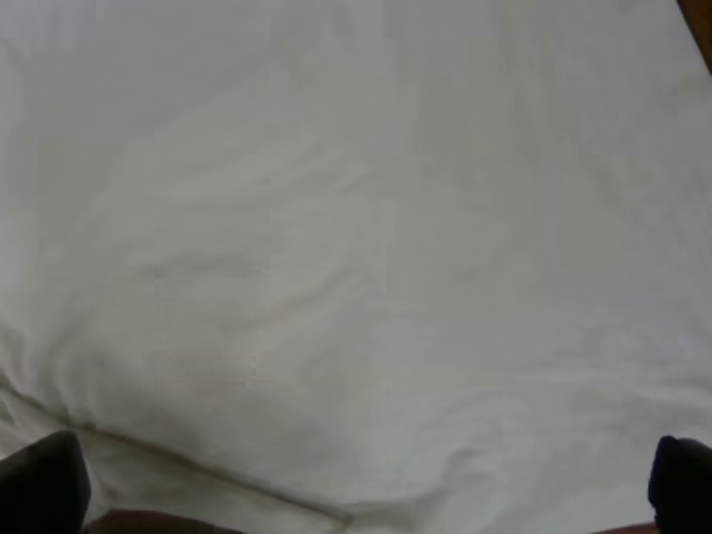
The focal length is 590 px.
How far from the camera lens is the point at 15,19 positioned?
0.39 meters

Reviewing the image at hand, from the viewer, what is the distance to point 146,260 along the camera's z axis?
0.39 meters

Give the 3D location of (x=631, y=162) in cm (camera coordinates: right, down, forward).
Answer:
(12.9, -4.9, 26.9)

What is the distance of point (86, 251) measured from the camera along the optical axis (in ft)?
1.34

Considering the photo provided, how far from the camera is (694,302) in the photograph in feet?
0.89

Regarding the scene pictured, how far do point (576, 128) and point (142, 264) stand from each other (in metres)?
0.28

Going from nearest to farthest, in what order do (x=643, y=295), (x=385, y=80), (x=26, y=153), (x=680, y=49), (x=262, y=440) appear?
(x=680, y=49) → (x=643, y=295) → (x=385, y=80) → (x=262, y=440) → (x=26, y=153)

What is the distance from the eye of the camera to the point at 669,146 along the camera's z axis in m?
0.26

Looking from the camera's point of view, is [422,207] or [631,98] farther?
[422,207]

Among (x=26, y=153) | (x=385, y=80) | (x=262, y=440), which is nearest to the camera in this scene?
(x=385, y=80)

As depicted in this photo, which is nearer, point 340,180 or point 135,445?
point 340,180

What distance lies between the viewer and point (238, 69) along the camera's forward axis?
337 mm

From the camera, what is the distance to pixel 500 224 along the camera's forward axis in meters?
0.30

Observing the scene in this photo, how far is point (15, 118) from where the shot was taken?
40.9cm

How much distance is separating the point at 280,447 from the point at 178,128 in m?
0.21

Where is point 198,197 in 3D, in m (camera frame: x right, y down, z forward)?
(-0.096, -0.043, 0.364)

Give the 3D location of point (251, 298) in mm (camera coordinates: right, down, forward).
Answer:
(-63, 19, 364)

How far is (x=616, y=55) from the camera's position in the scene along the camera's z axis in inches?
10.32

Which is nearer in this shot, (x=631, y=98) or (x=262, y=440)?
(x=631, y=98)

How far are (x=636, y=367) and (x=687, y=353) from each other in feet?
0.08

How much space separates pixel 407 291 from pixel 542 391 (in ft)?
0.29

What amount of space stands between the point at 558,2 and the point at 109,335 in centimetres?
34.7

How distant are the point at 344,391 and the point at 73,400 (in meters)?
0.22
